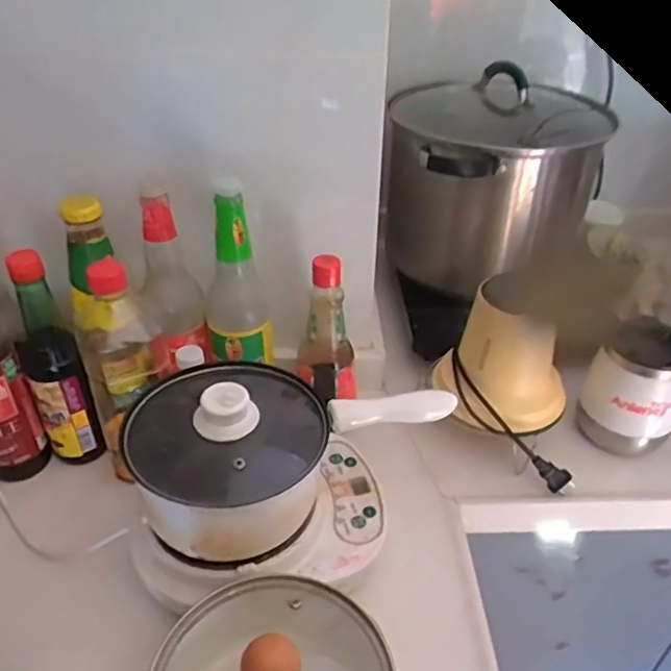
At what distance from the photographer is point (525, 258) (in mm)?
905

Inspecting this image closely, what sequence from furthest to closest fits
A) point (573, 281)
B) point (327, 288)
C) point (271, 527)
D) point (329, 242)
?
point (573, 281) → point (329, 242) → point (327, 288) → point (271, 527)

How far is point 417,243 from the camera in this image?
0.889 m

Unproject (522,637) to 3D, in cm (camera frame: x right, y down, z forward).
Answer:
(29.2, 47.1, 96.2)

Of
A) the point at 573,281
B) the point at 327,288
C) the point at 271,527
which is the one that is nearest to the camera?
the point at 271,527

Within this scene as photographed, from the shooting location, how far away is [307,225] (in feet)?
2.545

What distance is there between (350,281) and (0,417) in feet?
1.342

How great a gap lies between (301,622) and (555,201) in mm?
600

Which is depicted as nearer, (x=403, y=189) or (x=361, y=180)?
(x=361, y=180)

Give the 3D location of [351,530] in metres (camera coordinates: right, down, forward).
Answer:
(0.015, 0.178, 0.561)

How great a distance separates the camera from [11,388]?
0.601m

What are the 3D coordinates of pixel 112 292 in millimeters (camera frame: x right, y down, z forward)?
(-203, -39, 560)

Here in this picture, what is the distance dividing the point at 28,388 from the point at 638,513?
0.649 meters

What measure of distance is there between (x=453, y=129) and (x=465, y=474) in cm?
47.2

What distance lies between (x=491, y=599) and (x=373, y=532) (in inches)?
20.04

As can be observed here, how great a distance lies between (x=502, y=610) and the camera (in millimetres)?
959

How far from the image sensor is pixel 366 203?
26.67 inches

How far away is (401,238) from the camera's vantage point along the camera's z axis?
91.0 centimetres

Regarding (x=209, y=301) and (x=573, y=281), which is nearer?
(x=209, y=301)

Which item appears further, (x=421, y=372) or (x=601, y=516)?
(x=421, y=372)

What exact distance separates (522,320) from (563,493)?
19.3 cm

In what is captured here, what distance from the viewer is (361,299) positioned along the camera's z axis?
2.502 ft

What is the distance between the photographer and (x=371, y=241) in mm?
698
